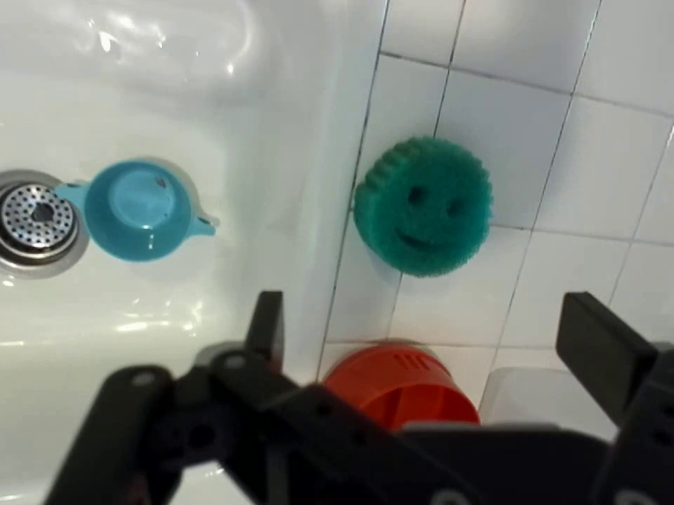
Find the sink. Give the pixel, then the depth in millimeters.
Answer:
[157, 322], 575 millimeters

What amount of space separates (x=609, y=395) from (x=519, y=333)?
0.347 m

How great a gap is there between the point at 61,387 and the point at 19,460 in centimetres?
9.7

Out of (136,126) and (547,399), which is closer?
(547,399)

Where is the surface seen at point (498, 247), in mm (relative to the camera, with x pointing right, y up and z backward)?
(134, 4, -430)

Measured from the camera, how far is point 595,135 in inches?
16.58

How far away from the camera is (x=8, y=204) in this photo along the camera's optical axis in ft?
1.630

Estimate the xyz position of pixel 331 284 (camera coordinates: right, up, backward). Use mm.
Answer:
(-5, -25, -402)

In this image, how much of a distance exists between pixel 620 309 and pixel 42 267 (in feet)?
1.875

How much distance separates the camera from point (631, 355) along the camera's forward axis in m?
0.126

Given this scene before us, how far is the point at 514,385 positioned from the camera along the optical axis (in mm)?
453

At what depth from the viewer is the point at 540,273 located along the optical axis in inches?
17.74

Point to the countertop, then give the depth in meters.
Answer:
(606, 182), 0.439 meters

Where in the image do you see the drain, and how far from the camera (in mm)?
(35,217), 507 mm

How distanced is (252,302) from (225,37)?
26.7cm

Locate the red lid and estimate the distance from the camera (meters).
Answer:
(388, 379), 0.373 meters

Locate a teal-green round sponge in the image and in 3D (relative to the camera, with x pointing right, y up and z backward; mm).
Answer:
(427, 207), at (62, 31, -356)

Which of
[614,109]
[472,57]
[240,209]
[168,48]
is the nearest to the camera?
[472,57]

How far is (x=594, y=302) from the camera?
0.488 ft

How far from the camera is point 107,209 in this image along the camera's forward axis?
50.0 cm

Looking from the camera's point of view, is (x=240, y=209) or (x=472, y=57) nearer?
(x=472, y=57)

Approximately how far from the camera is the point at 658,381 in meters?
0.105
